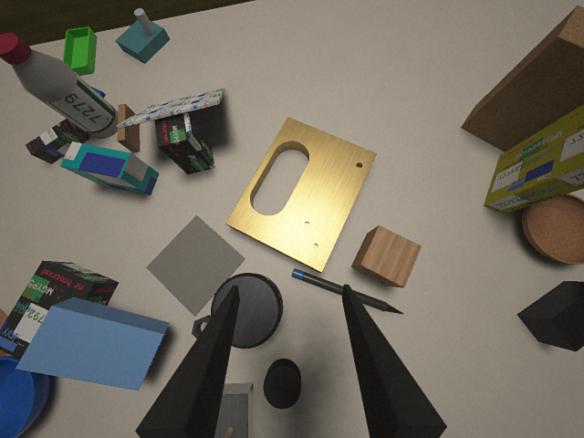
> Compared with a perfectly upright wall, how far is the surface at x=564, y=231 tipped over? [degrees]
90°
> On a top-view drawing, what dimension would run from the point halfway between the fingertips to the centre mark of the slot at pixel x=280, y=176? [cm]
15 cm
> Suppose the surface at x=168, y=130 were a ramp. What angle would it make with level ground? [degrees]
0°
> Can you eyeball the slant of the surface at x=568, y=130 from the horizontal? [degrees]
90°
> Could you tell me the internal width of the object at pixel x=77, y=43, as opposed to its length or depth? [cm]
4 cm
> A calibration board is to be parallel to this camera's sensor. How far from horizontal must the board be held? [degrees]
14°
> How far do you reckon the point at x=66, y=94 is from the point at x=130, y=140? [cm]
8 cm
